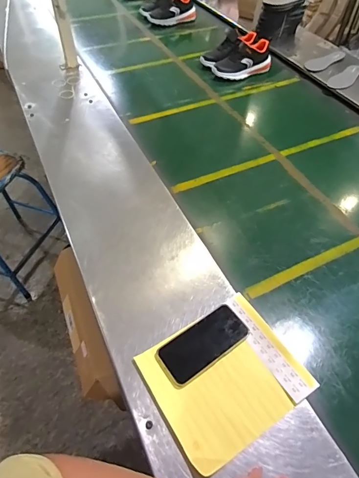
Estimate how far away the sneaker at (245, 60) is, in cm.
128.6
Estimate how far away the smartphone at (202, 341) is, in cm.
60.3
